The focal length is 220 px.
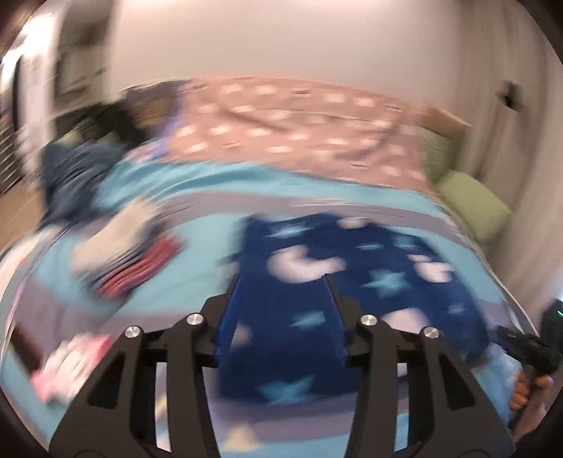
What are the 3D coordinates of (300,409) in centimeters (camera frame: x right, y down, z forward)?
(1.8, 18.3, 15.5)

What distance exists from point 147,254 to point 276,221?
26.1cm

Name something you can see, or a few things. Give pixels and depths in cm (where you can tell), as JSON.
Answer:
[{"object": "navy star-print garment", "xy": [352, 268], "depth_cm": 31.6}, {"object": "green pillow", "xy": [472, 208]}, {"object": "pink dotted blanket", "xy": [299, 120], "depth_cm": 107.2}, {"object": "plain pale wall", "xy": [282, 35]}]

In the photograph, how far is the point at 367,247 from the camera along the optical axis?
0.37 meters

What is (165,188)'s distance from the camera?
640mm

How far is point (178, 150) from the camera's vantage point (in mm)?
895

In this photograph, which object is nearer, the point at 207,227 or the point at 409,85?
the point at 207,227

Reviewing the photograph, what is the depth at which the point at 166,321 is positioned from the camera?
0.25 metres

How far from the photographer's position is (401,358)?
2.45 inches

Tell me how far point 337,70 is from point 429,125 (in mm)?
724

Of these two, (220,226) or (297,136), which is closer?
(220,226)

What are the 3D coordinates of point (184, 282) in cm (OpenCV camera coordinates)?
(-15.8, 9.5, 31.7)

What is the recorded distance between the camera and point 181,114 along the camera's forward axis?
3.310 feet

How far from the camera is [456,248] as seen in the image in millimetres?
537

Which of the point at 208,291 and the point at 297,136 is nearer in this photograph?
the point at 208,291

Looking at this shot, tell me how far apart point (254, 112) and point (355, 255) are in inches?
38.84

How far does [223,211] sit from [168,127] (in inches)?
33.53

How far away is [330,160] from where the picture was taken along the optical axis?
0.94 metres
